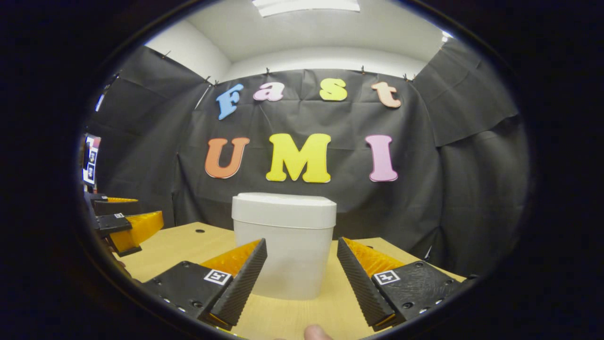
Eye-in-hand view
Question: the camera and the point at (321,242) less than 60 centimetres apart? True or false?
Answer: True

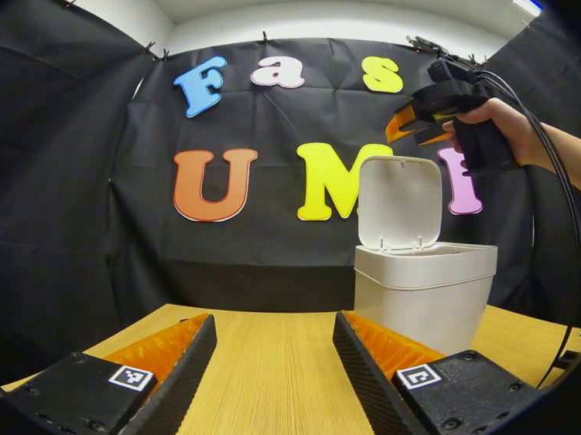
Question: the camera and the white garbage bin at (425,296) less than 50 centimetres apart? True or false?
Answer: True

